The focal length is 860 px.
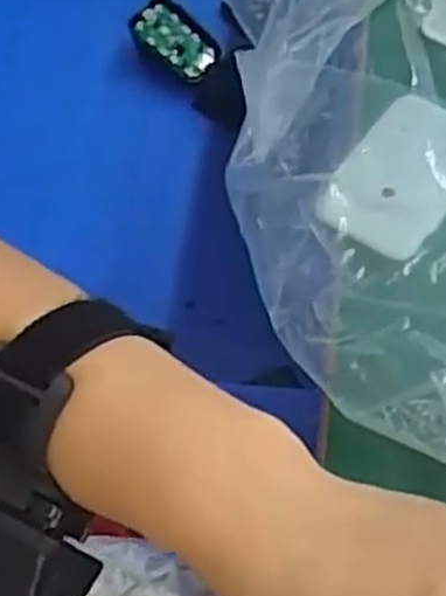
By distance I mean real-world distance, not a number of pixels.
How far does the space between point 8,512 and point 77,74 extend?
1.559 ft

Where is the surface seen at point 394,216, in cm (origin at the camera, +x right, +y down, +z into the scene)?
(6.6, -3.1, 32.7)

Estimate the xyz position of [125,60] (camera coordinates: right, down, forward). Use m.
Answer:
(-0.073, -0.179, 0.666)

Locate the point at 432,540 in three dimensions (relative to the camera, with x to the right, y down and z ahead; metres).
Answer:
(0.057, 0.066, 0.227)

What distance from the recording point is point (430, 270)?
12.29 inches

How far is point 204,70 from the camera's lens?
0.654 meters

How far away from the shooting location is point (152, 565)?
44.6 cm

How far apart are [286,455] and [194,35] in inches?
18.46

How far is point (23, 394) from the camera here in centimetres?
26.3

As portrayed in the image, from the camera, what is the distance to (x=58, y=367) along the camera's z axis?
269 millimetres

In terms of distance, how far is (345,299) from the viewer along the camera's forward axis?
31.5 centimetres

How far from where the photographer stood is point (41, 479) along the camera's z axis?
279 mm

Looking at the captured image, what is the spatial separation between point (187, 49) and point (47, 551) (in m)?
0.468

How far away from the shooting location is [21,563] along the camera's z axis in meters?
0.270

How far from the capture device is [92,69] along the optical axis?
0.679m

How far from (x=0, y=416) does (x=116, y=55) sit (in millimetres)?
457
